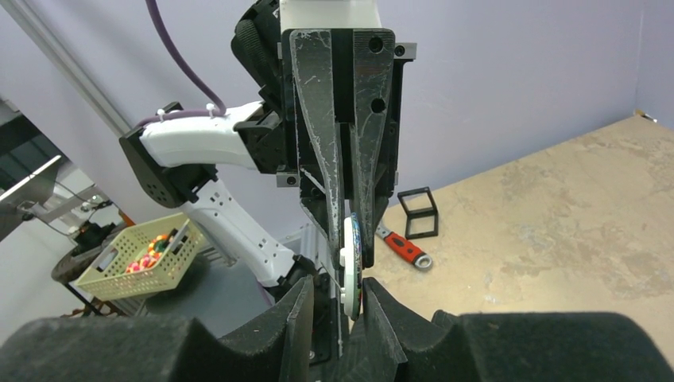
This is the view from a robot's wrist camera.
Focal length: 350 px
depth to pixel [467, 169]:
832 millimetres
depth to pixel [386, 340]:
72 millimetres
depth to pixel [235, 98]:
720 millimetres
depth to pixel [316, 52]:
182 millimetres
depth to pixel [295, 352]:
78 millimetres
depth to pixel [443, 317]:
432 millimetres
